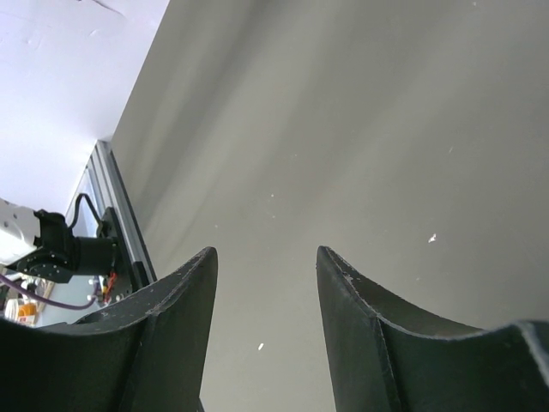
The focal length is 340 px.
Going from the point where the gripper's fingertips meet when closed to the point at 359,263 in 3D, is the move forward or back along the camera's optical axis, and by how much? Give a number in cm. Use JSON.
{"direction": "forward", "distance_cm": 10.7}

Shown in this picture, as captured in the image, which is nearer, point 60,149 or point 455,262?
point 455,262

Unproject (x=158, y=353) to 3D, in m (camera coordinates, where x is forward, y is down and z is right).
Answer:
(0.071, 0.031, -0.025)

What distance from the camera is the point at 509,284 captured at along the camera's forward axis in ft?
0.617

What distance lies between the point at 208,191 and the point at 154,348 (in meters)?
0.351

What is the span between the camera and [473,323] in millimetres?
198

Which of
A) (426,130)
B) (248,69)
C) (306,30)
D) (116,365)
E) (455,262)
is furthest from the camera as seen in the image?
(248,69)

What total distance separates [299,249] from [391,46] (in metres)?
0.181

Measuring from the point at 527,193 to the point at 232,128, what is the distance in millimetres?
296

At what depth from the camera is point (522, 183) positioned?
190mm

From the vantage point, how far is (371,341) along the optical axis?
7.1cm

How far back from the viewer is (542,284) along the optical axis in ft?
0.584

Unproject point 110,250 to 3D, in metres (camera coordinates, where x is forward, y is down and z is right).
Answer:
(0.547, 0.068, -0.269)

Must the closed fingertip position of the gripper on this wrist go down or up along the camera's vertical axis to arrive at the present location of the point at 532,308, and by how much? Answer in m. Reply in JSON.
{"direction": "down", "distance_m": 0.034}

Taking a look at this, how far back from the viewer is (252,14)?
397 mm

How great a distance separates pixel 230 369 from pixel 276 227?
6.10 inches

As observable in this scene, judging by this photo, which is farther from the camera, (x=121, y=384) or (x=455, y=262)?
(x=455, y=262)

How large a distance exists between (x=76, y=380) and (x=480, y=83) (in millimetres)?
252

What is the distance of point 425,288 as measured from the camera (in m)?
0.220

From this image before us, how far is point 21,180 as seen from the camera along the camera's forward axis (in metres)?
0.725

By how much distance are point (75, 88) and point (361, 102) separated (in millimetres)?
618

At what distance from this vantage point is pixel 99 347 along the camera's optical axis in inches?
1.87

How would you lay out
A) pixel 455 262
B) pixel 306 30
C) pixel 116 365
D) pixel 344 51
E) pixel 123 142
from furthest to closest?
1. pixel 123 142
2. pixel 306 30
3. pixel 344 51
4. pixel 455 262
5. pixel 116 365

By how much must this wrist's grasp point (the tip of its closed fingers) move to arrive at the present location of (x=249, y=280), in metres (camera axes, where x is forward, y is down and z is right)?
(0.191, 0.052, -0.022)

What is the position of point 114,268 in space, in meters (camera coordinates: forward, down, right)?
(0.545, 0.097, -0.261)

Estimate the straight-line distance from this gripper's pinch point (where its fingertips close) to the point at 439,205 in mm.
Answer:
135
